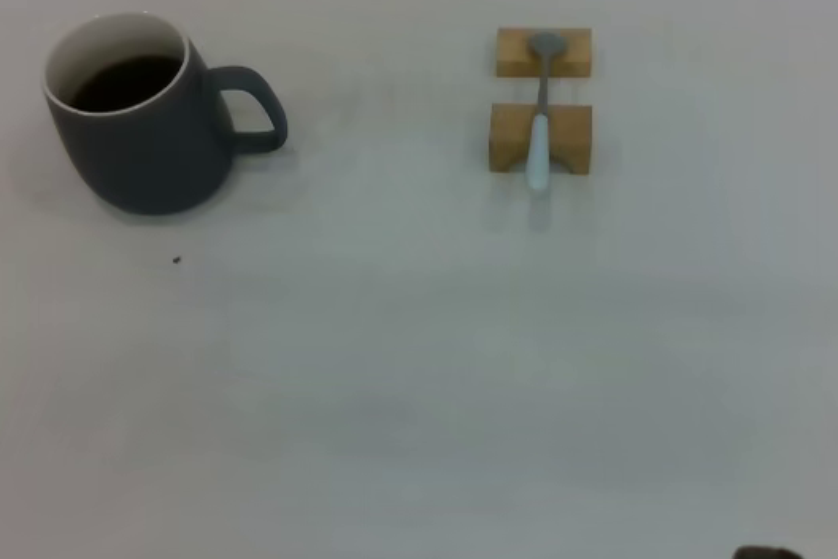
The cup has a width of 0.095m.
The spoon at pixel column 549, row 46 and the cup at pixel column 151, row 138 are 0.249m apart.
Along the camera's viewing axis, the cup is 0.523m out.
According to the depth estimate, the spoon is 0.609m from the camera.
